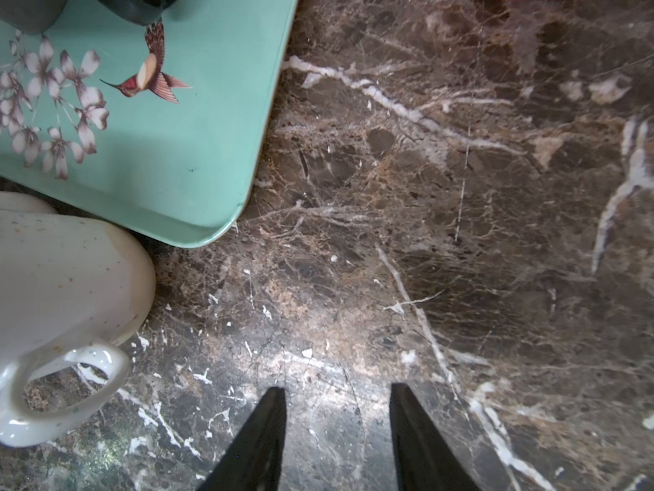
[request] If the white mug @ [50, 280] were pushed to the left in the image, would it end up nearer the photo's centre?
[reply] no
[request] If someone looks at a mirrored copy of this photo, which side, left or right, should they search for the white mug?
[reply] right
